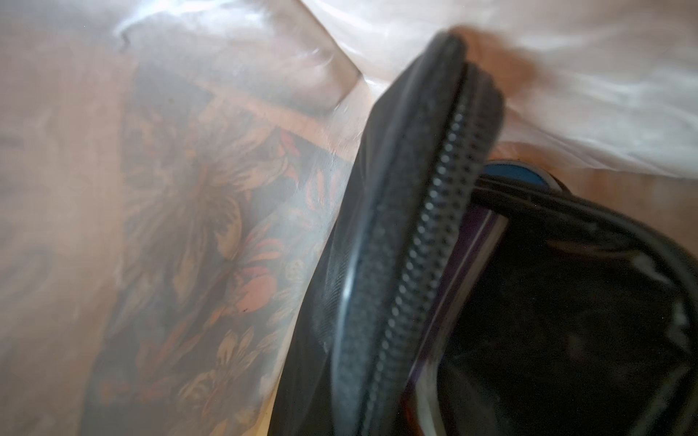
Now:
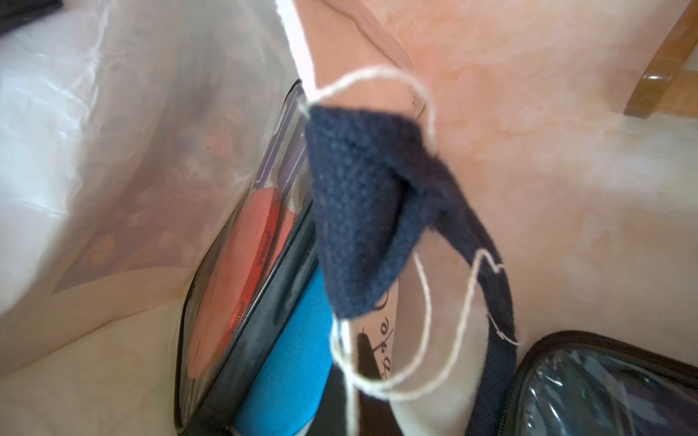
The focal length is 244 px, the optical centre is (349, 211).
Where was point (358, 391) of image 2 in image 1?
moved
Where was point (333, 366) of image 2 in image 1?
moved
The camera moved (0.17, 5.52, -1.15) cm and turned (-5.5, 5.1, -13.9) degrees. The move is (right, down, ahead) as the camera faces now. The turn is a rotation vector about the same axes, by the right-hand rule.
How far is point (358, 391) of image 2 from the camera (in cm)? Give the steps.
In image 1: it moved, so can't triangulate
Depth by eye ≈ 6.7 cm
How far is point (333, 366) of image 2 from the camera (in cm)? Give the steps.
In image 1: it moved, so can't triangulate
Depth by eye ≈ 7.7 cm
